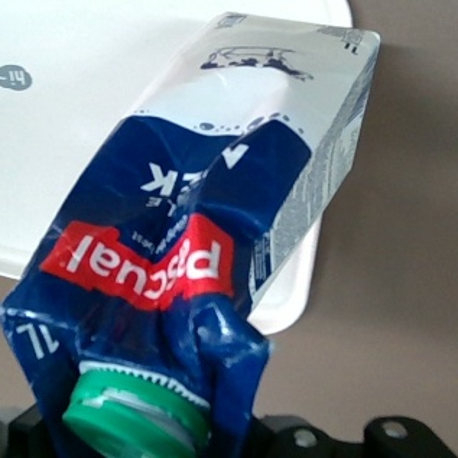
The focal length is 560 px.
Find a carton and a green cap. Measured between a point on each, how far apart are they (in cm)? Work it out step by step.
Carton: at (198, 253), depth ~ 10.3 cm
Green cap: at (132, 409), depth ~ 9.4 cm
Offset across the image ~ 2.8 cm
Depth offset = 10.3 - 9.4 = 0.9 cm
Distance = sqrt(offset across the image**2 + depth offset**2) = sqrt(2.8**2 + 0.9**2) = 2.9 cm
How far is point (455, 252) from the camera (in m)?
0.311
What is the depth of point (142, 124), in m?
0.143
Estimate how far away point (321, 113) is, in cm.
15.4
